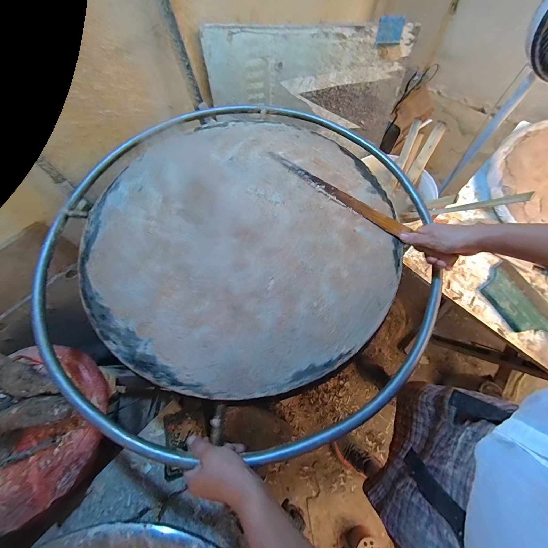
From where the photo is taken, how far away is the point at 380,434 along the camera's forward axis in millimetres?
1117

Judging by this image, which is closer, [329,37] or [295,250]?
[295,250]

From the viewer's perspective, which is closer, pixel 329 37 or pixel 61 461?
pixel 61 461

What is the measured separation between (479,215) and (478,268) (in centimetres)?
17.6

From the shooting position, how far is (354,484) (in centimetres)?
104.3

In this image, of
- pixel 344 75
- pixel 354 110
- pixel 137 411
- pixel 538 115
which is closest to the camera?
pixel 344 75

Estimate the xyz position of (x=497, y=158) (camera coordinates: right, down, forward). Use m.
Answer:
(0.704, -0.365, 0.785)

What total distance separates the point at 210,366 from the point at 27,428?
395 millimetres

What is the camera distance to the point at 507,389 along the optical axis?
1156 millimetres

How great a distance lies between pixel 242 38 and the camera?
27.26 inches

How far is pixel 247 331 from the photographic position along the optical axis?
16.72 inches

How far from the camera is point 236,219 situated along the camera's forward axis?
0.52m

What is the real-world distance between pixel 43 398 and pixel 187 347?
0.33 metres

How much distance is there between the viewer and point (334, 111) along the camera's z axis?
0.85 metres

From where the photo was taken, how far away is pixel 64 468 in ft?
1.57

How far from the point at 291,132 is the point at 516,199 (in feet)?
1.73

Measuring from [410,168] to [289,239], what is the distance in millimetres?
584

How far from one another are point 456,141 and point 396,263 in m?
1.91

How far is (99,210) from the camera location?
53.5cm

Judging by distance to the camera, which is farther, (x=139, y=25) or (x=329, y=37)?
(x=329, y=37)

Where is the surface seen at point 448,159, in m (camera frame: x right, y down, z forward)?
(1.206, -0.794, 1.730)

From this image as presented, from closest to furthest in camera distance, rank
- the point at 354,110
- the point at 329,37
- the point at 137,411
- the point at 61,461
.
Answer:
the point at 61,461, the point at 329,37, the point at 354,110, the point at 137,411

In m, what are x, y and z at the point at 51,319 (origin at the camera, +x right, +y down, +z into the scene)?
(-0.735, 0.149, 0.824)
